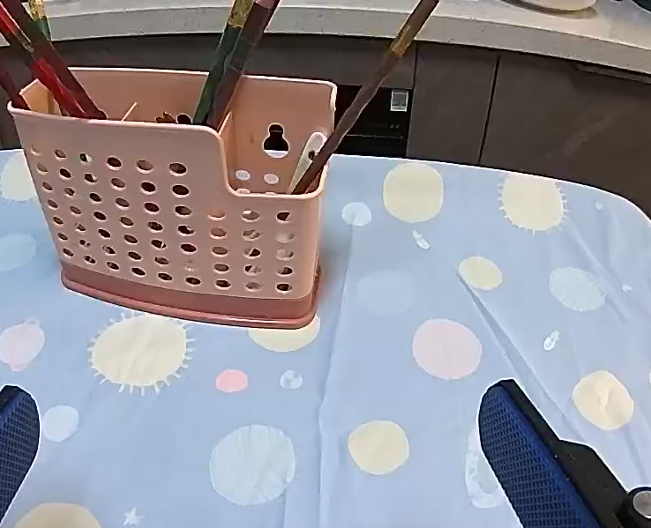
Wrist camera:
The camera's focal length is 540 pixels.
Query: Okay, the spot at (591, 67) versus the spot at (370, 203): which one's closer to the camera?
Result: I'd say the spot at (370, 203).
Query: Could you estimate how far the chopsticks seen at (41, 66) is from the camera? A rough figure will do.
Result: Somewhere near 234 mm.
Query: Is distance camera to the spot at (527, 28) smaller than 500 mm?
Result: no
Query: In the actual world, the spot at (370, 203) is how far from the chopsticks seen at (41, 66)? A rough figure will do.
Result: Around 277 mm, point to point.
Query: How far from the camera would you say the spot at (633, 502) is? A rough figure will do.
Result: The spot at (633, 502) sits about 69 mm away.
